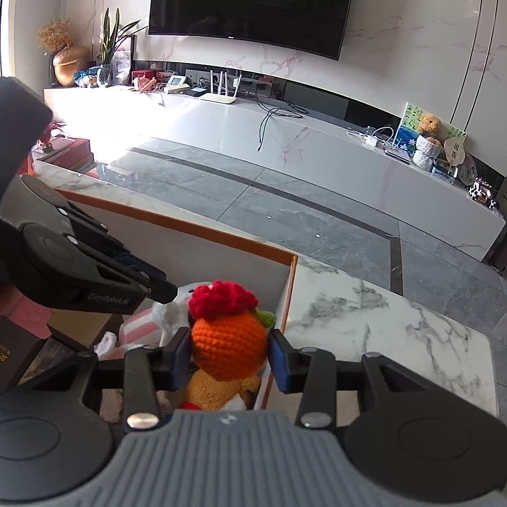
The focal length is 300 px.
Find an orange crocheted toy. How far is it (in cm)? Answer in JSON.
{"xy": [230, 342], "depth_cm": 12.4}
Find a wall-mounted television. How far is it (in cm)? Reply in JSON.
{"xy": [306, 25], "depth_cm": 110.9}
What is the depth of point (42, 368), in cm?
23.7
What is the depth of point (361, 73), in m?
1.241
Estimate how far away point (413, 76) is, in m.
1.110
